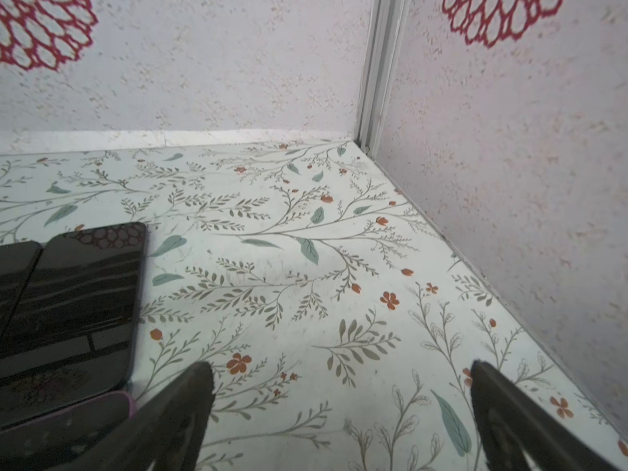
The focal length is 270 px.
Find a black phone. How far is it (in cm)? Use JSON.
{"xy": [62, 358], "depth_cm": 16.5}
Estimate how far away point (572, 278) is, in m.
0.248
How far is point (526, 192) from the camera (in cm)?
27.6
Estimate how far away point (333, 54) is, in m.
0.444
